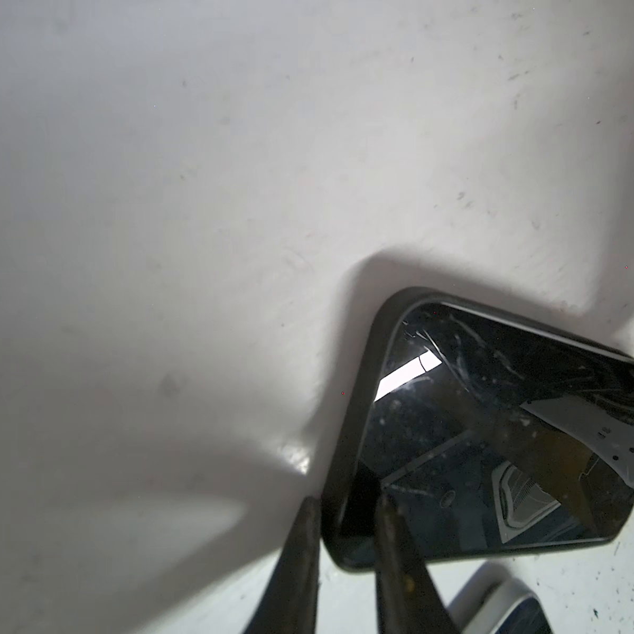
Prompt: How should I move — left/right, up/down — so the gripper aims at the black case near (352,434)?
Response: 0.2 centimetres right and 2.0 centimetres up

